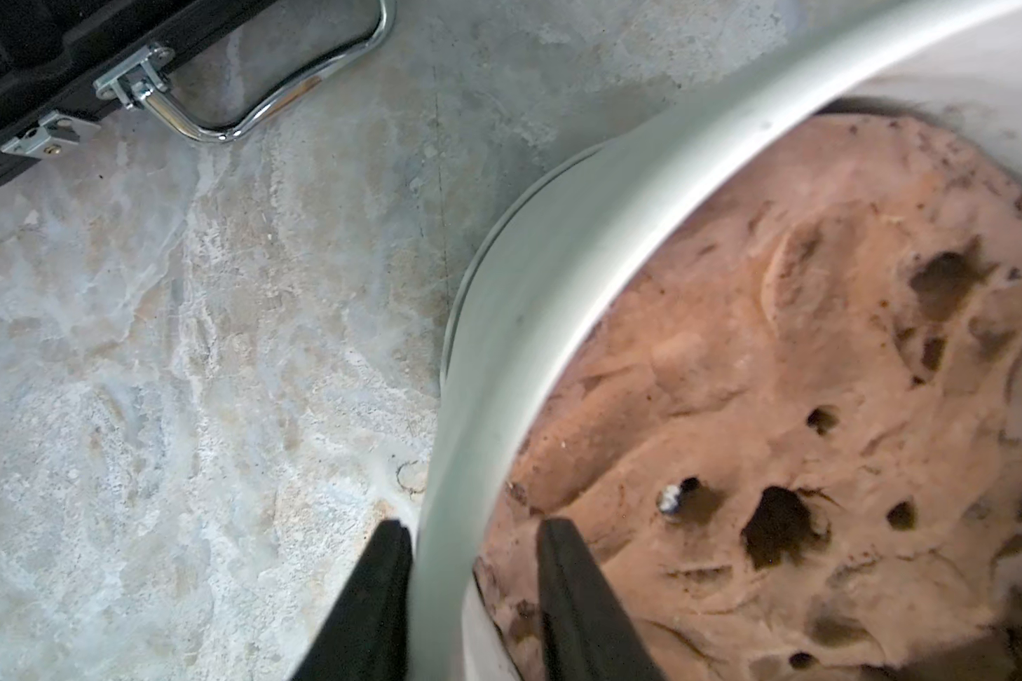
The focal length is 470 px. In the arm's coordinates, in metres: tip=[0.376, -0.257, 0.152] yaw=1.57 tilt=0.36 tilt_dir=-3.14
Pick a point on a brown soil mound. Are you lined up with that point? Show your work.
Brown soil mound: at (828, 393)
Spot straight below the gripper: (476, 350)
Gap right in the image ≈ 0.084 m
Gap up in the image ≈ 0.021 m (measured parallel to the ground, though from here the point appears below the landing spot)
Image right, in the arm's axes = (cos(yaw), sin(yaw)) = (cos(1.57), sin(1.57)) = (0.001, 1.000)
Image up, in the arm's axes = (-sin(yaw), cos(yaw)) = (-1.000, 0.001)
Move = gap right × image right + gap up × image up = 0.084 × (0.001, 1.000) + 0.021 × (-1.000, 0.001) = (-0.021, 0.084) m
Target = tip + move = (0.376, -0.257) + (-0.021, 0.084) = (0.355, -0.173) m
Distance to move = √((-0.021)² + 0.084²) = 0.087 m
Lined up (within 0.02 m)? 0.087 ≥ 0.02, so no
